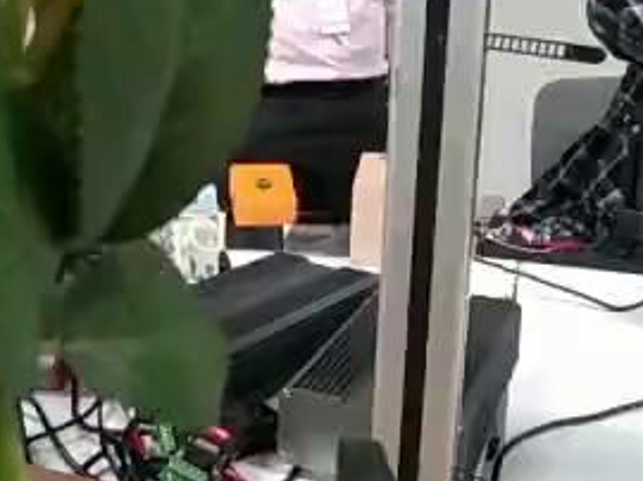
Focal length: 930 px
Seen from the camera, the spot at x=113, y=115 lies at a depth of 3.7 in.
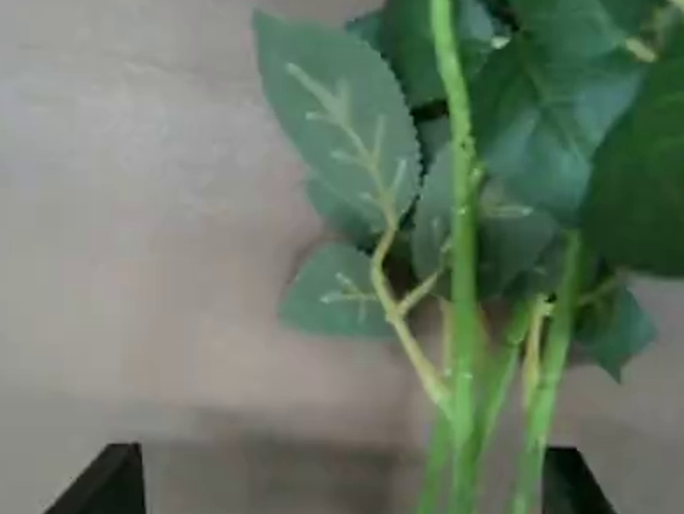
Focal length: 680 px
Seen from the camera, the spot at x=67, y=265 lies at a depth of 7.4 in.
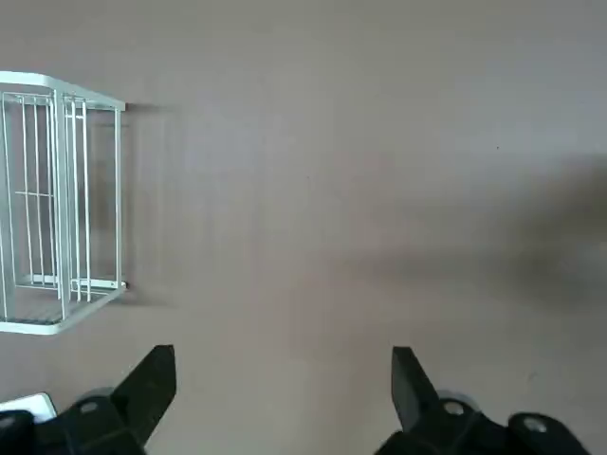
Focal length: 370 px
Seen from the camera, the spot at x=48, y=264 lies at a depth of 24.8 in.
